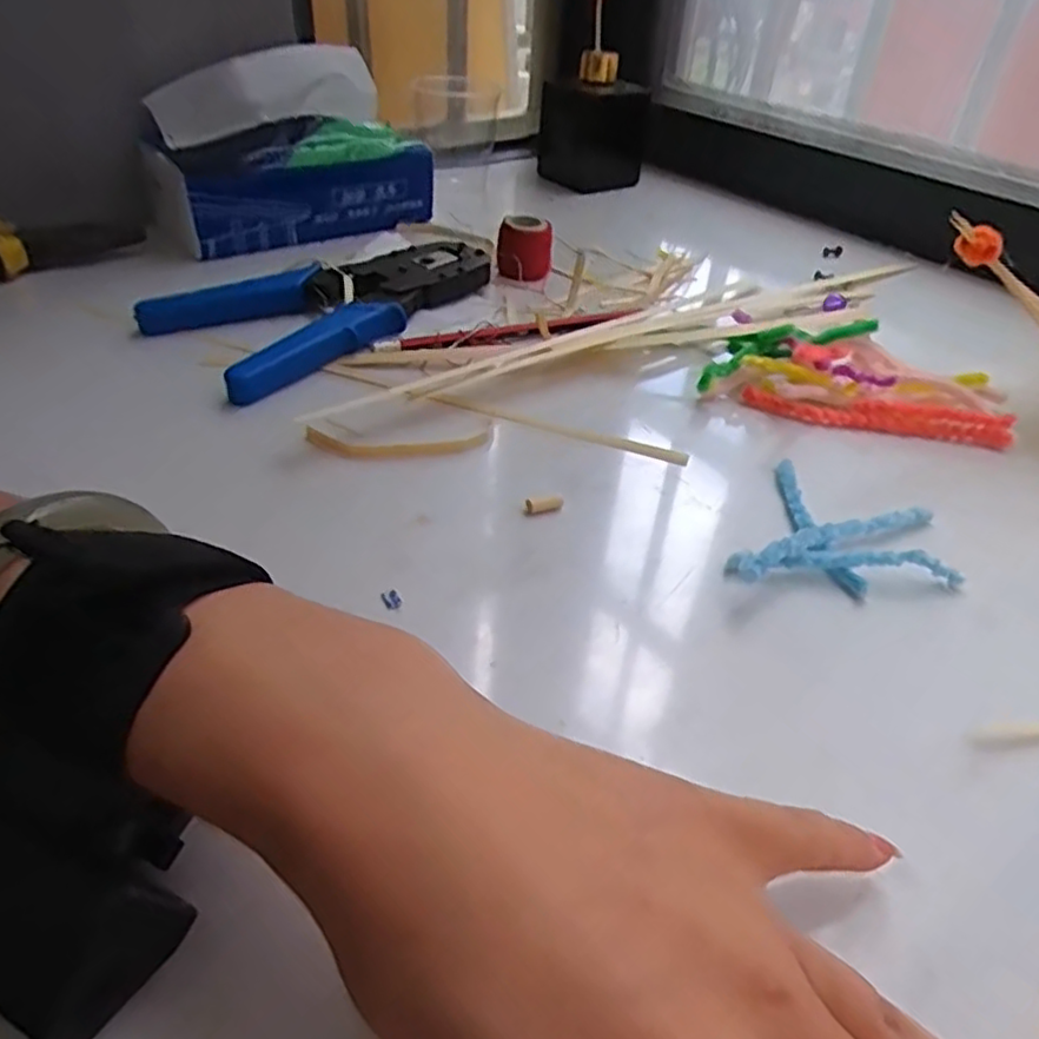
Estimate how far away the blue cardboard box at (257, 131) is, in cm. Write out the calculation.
Edge pixels: (140, 154), (431, 154)
Physical size across the line of sight: about 19.9 cm
Size in the image = 431 - 140 = 291 px
Focal length: about 760 px
Depth = focal length * physical size / size in the image = 760 * 19.9 / 291 = 52.0 cm
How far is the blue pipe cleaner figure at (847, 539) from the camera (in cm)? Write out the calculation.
Edge pixels: (724, 564), (963, 579)
Physical size across the line of sight: about 9.0 cm
Size in the image = sqrt((963 - 724)^2 + (579 - 564)^2) = 239 px
Depth = focal length * physical size / size in the image = 760 * 9.0 / 239 = 28.6 cm
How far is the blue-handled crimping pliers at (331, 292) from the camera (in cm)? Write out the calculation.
Edge pixels: (141, 333), (490, 257)
Physical size across the line of sight: about 20.0 cm
Size in the image = sqrt((490 - 141)^2 + (333 - 257)^2) = 357 px
Depth = focal length * physical size / size in the image = 760 * 20.0 / 357 = 42.6 cm
